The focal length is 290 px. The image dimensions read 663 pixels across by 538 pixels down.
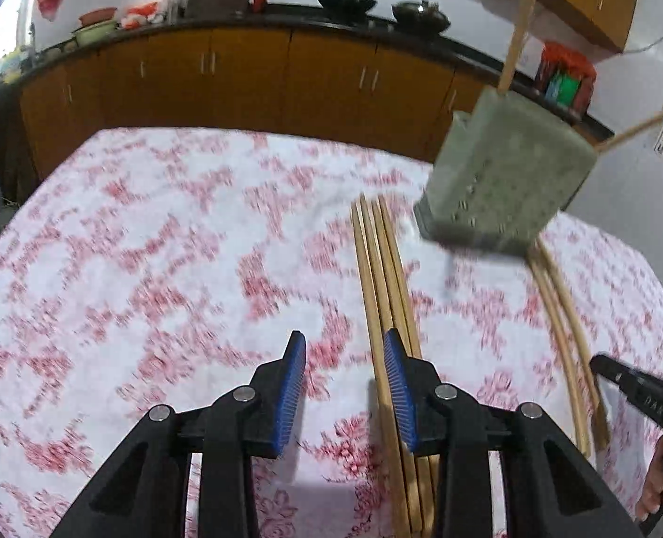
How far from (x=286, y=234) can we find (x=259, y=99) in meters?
1.289

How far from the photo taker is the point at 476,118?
0.555 feet

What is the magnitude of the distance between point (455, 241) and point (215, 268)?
8.25 inches

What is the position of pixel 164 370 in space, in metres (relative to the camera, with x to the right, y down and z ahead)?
(-0.096, 0.058, 0.138)

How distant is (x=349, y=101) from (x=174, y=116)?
0.929m

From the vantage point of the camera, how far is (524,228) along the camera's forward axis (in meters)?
0.238

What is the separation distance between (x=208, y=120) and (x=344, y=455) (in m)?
1.570

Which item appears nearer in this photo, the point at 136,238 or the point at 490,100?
the point at 490,100

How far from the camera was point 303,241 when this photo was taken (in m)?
0.224

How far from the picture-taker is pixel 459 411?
0.065 meters

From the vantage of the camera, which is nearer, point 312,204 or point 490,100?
point 490,100

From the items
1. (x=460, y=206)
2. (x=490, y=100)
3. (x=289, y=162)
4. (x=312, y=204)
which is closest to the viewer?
(x=490, y=100)

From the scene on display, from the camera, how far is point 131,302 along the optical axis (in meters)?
0.159

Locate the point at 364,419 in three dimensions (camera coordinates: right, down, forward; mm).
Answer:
(17, 83, 144)

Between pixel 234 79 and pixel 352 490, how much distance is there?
1495 mm

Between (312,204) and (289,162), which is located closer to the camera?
(312,204)

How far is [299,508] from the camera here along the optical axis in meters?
0.106

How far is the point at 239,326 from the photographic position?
0.167 metres

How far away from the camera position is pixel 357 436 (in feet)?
0.448

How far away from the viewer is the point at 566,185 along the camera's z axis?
0.625 ft

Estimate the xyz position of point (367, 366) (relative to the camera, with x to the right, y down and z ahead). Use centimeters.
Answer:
(2.1, 5.8, 16.6)

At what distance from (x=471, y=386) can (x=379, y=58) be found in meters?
1.340

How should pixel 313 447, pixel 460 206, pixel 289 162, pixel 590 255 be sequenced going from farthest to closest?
pixel 590 255
pixel 289 162
pixel 460 206
pixel 313 447
